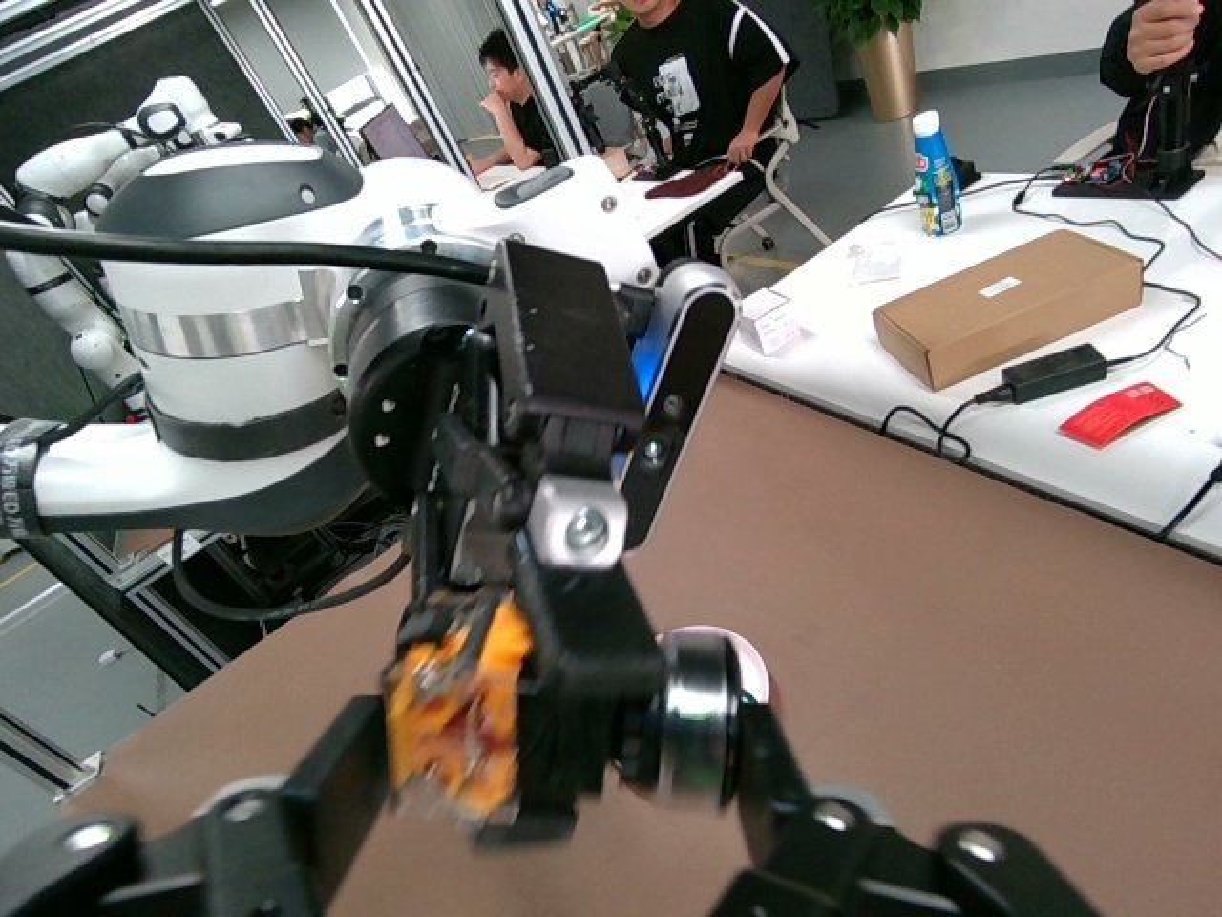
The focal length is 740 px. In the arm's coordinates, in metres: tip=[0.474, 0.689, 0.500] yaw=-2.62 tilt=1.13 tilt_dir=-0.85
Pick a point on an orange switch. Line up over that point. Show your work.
Orange switch: at (461, 705)
Where the gripper would land: (567, 730)
Offset right in the picture ≈ -0.005 m
Offset up in the picture ≈ -0.015 m, after correcting for the viewing angle (in raw pixels, the point is above the landing spot)
Picture right, in the arm's axes = (cos(yaw), sin(yaw)) = (cos(-2.62), sin(-2.62)) = (-0.867, -0.498)
Picture up, in the arm's axes = (-sin(yaw), cos(yaw)) = (0.498, -0.867)
Move = offset right × picture right + offset up × picture up = -0.005 × (-0.867, -0.498) + (-0.015) × (0.498, -0.867) = (-0.003, 0.015) m
Target = tip + move = (0.474, 0.689) + (-0.003, 0.015) = (0.471, 0.704) m
Distance to move = √((-0.003)² + 0.015²) = 0.015 m
Lined up to begin with (within 0.02 m)? 0.015 < 0.02, so yes
